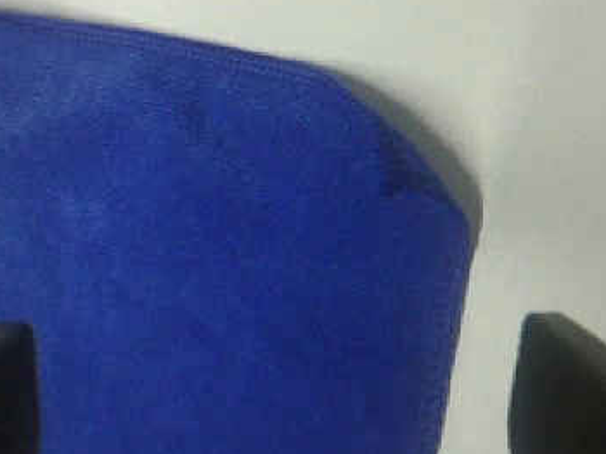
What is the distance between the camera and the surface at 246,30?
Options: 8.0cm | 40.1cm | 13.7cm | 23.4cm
23.4cm
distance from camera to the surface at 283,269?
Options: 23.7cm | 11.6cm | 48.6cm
23.7cm
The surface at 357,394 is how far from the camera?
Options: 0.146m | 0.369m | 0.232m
0.232m
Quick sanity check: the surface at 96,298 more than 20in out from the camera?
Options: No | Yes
No
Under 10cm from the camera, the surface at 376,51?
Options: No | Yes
No
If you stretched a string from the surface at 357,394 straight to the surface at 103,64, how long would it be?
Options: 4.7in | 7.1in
4.7in
